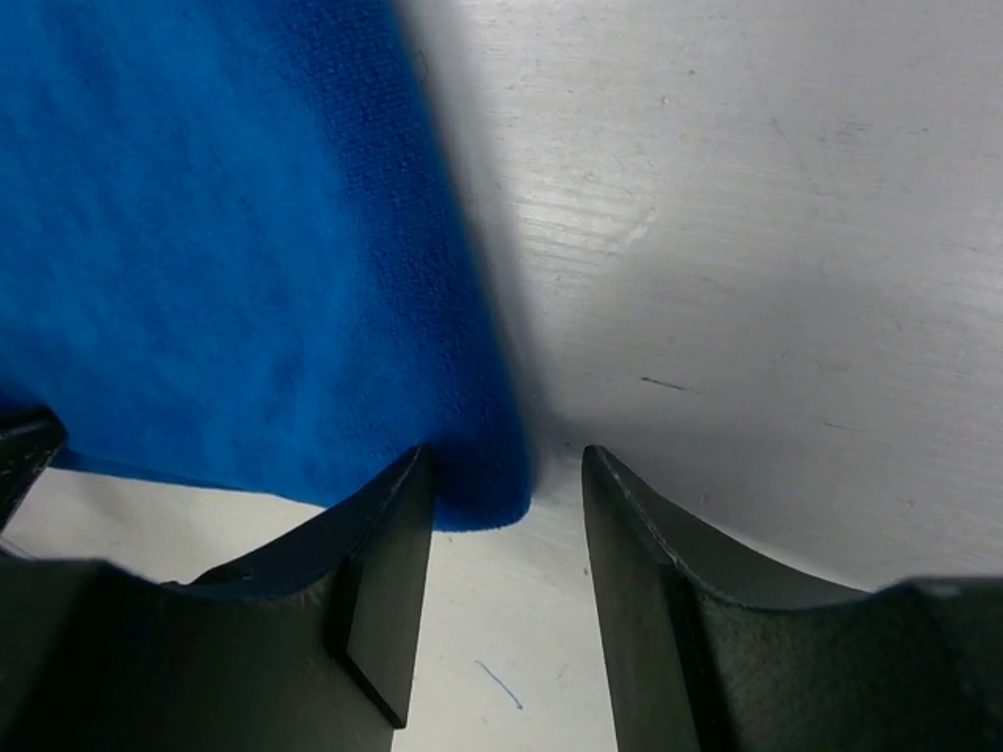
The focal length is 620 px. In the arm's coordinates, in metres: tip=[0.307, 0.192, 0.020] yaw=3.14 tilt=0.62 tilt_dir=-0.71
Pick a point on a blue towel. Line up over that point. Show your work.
Blue towel: at (204, 235)
Spot straight below the gripper: (519, 448)
Offset right in the picture: about -0.093 m
Offset up in the picture: about 0.044 m
Picture right, in the arm's axes = (cos(yaw), sin(yaw)) = (cos(3.14), sin(3.14)) = (-1.000, 0.002)
Picture up, in the arm's axes = (-sin(yaw), cos(yaw)) = (-0.002, -1.000)
Move = offset right * picture right + offset up * picture up = -0.093 * (-1.000, 0.002) + 0.044 * (-0.002, -1.000) = (0.093, -0.044) m
New position = tip + move = (0.307, 0.192) + (0.093, -0.044) = (0.400, 0.148) m
Length of the move = sqrt(0.093^2 + (-0.044)^2) = 0.103 m
Lined up before the move (within 0.02 m)? 0.103 >= 0.02, so no
